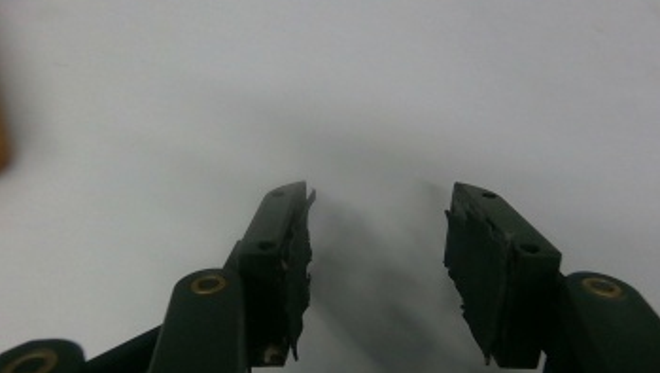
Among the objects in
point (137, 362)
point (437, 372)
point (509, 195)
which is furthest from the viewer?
point (509, 195)

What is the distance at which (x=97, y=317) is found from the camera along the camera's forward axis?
10.8 cm

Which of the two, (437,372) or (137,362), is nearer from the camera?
(137,362)

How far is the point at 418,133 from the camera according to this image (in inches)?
5.20

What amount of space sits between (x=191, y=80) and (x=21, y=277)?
0.079 m

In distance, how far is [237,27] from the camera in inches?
6.14

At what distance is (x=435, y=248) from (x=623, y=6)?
127 mm

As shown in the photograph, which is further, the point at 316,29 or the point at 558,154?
the point at 316,29

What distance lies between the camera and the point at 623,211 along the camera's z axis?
0.118m

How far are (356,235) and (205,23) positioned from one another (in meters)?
0.101

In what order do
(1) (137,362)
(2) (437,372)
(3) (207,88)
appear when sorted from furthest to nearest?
1. (3) (207,88)
2. (2) (437,372)
3. (1) (137,362)

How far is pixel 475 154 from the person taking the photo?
12.8 cm

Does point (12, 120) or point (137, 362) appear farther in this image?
point (12, 120)

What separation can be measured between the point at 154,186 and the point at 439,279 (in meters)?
0.088

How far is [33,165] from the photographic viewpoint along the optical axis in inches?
5.13

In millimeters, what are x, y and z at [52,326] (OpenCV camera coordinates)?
(-73, 37, 107)

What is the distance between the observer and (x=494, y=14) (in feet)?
0.512

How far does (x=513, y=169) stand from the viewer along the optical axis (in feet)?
0.411

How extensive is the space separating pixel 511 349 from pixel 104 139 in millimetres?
130

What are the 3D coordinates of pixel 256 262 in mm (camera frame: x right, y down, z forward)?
(-13, 13, 70)

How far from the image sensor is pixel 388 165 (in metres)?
0.127

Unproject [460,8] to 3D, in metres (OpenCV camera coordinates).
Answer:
(0.050, -0.068, 0.158)
